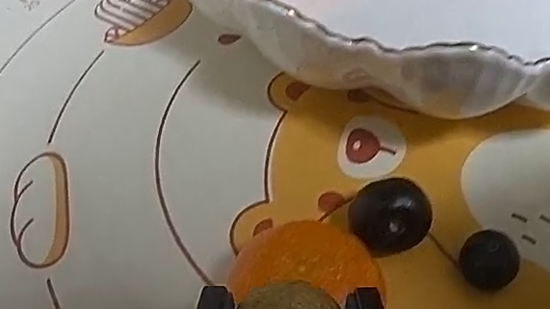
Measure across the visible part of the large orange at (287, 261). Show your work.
Real size ≈ 4.0 cm
Edge pixels: (235, 260), (376, 263)
Size in pixels = √((376 − 235)² + (263 − 260)²) = 141 px
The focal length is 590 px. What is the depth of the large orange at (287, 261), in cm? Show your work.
Depth = focal length × real size / size in pixels = 590 × 4.0 / 141 = 16.7 cm
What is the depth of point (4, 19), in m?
0.303
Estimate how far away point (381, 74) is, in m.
0.188
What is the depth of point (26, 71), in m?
0.272
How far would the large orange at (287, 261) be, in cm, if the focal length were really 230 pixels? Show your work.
Depth = focal length × real size / size in pixels = 230 × 4.0 / 141 = 6.5 cm
